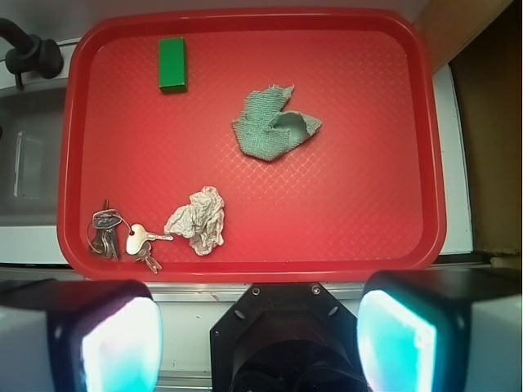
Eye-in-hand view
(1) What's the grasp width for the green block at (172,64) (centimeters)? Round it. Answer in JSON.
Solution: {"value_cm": 3}
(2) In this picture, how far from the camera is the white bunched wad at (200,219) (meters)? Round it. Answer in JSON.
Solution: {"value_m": 0.29}
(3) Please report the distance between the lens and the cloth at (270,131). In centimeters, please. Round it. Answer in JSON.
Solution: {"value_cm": 30}
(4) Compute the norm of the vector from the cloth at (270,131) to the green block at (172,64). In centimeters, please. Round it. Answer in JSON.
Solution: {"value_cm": 14}
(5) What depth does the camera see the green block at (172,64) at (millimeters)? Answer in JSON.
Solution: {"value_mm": 309}
